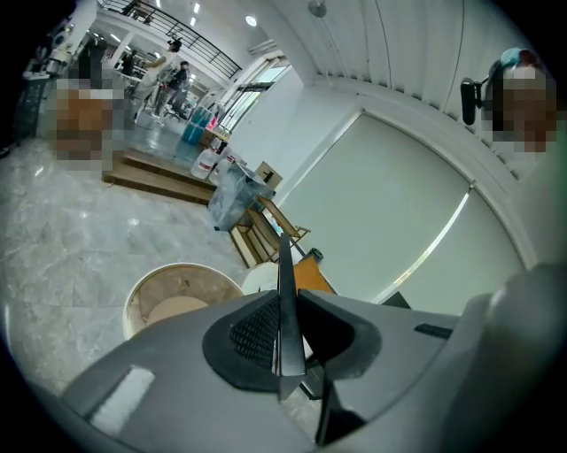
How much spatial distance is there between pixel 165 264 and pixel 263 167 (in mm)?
1765

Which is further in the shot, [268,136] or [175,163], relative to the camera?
[268,136]

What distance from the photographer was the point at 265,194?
1645 mm

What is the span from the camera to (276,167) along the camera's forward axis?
6.128 ft

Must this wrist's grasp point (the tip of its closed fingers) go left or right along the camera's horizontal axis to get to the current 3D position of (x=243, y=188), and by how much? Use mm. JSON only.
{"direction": "left", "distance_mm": 469}

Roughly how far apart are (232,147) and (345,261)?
10.187ft

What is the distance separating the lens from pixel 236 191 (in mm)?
1438

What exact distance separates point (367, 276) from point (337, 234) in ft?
1.97

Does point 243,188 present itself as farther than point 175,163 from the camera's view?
No

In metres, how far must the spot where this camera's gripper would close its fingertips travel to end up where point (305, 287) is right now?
1.23

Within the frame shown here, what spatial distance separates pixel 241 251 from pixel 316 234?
0.96m

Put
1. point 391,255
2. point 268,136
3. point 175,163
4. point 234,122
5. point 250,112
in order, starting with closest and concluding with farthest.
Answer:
point 391,255
point 175,163
point 268,136
point 250,112
point 234,122

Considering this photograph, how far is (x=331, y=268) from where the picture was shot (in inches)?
60.03

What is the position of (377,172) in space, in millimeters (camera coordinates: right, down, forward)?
(1100, -633, 1347)

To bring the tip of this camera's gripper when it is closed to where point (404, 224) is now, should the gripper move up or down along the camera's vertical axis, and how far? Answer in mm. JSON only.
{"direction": "up", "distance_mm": 62}

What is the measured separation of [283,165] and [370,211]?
1.30 meters

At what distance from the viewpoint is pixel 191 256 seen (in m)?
1.08

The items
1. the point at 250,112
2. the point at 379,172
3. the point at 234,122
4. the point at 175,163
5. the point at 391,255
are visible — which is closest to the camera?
the point at 391,255

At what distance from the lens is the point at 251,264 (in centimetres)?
144.7

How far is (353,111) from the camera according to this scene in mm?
1395

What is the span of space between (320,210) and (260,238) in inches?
34.94

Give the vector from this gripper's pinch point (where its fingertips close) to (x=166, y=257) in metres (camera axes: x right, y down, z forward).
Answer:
(-0.994, 0.222, 0.776)

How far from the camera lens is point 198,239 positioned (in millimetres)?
1274

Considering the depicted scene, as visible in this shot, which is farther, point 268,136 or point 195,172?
point 268,136

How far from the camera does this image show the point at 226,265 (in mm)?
1299

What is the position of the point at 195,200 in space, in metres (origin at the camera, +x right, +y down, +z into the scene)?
(-1.248, -0.344, 1.639)

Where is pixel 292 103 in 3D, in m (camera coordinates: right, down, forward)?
(0.132, -2.144, 1.880)
